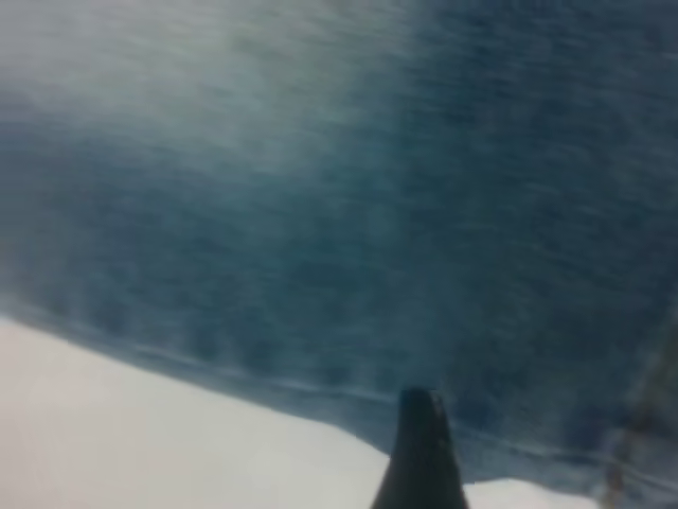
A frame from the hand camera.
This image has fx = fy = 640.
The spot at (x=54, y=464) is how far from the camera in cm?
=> 23.3
